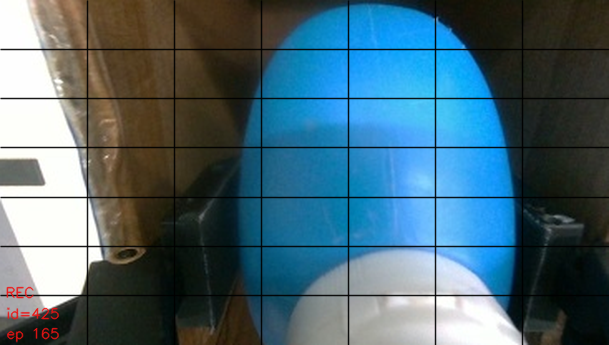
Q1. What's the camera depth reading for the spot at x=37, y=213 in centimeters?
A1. 28.4 cm, roughly.

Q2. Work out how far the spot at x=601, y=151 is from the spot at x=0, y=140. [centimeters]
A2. Roughly 33.5 cm.

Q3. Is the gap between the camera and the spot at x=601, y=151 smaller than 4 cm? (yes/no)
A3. No.

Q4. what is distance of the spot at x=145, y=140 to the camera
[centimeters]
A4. I'd estimate 7.8 cm.

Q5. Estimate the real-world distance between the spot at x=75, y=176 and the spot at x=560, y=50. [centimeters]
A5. They're about 29.6 cm apart.

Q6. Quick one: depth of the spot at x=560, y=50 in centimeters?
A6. Maybe 8.3 cm.

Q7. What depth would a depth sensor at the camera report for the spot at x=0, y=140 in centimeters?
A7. It's about 26.0 cm away.

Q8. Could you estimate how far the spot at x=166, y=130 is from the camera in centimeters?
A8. Approximately 8.3 cm.

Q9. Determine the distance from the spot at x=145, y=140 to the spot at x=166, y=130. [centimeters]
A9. ~0.6 cm

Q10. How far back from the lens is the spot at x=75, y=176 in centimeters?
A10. Maybe 26.8 cm.

